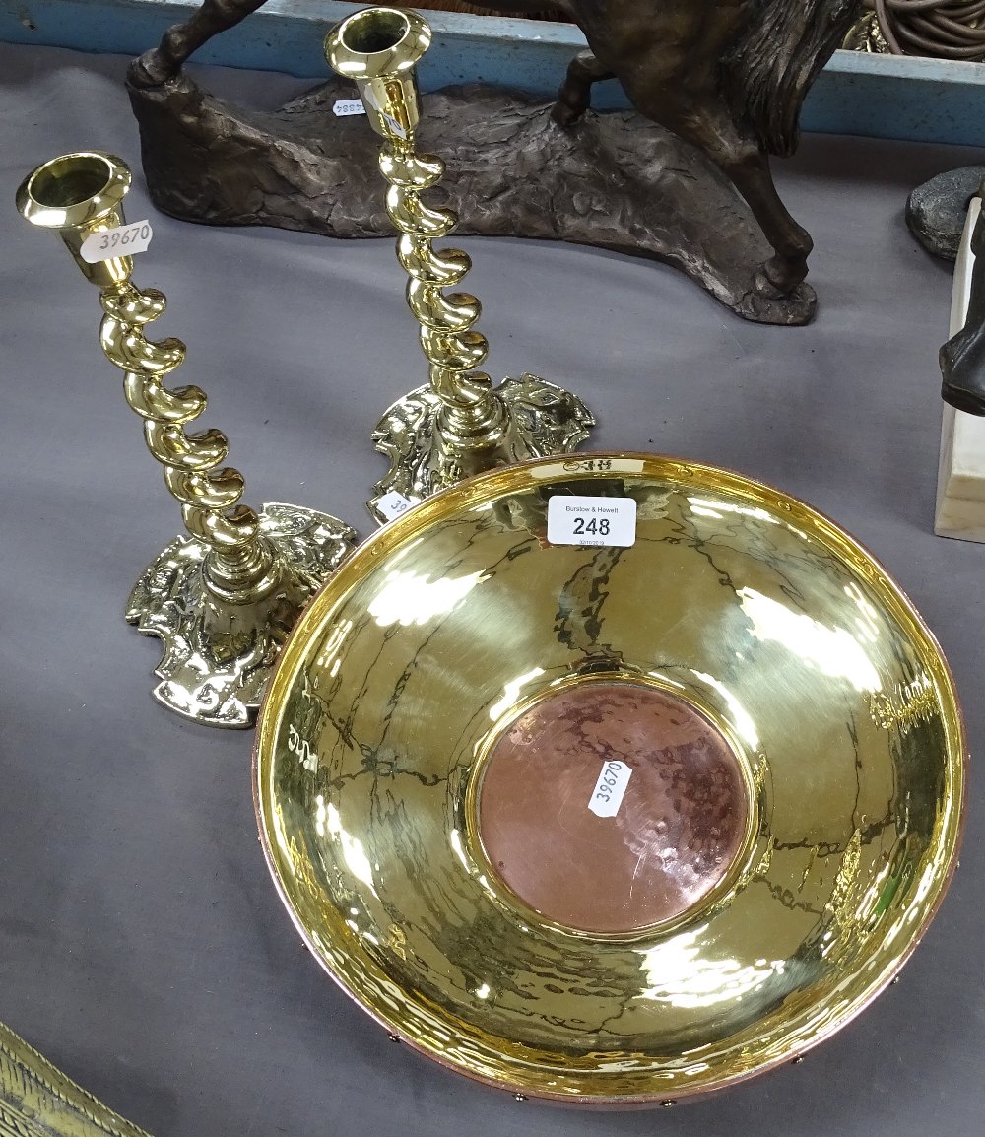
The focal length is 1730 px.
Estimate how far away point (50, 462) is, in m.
0.974
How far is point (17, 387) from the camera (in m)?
1.010
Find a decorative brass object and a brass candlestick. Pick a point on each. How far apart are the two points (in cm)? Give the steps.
Decorative brass object: pixel (517, 755), depth ≈ 78.8 cm
Brass candlestick: pixel (227, 544), depth ≈ 81.8 cm
Difference across the image ≈ 16.8 cm
Depth difference = 81.8 − 78.8 = 3.0 cm
Distance = √(difference across the image² + depth difference²) = √(16.8² + 3.0²) = 17.1 cm
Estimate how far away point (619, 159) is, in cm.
101.0
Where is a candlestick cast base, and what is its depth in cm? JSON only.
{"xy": [227, 623], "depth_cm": 85.1}
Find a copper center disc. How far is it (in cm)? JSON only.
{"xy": [644, 825], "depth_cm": 76.3}
